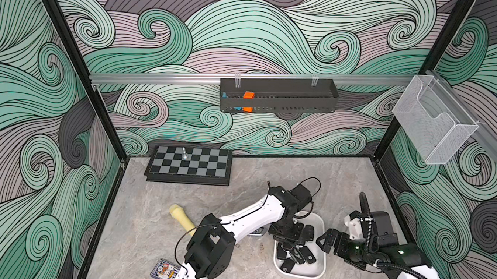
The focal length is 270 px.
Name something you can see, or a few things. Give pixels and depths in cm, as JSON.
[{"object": "black grey chessboard", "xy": [168, 163], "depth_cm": 115.5}]
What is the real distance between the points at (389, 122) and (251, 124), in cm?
58.1
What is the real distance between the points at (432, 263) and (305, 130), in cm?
68.1
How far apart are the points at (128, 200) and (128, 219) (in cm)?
9.2
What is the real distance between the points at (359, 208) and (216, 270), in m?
0.71
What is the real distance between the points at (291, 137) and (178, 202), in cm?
57.3
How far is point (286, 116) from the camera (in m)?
1.14
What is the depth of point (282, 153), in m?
1.27
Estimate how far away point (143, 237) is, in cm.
97.4
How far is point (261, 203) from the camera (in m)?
0.68
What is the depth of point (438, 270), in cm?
90.9
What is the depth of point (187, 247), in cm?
63.1
